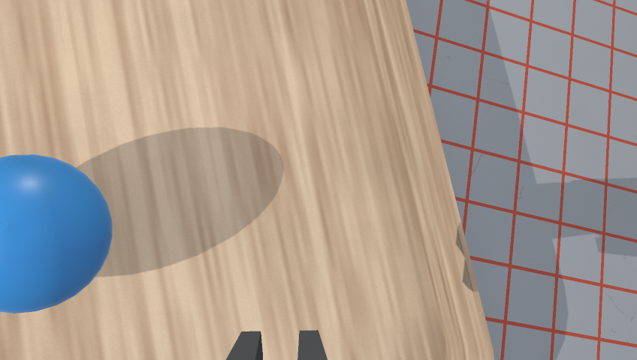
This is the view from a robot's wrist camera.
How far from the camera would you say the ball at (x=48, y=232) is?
14.2 cm

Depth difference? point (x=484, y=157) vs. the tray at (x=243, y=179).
3.5 cm

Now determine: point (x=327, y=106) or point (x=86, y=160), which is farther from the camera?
point (x=327, y=106)

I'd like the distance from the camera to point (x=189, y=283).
19.4 cm

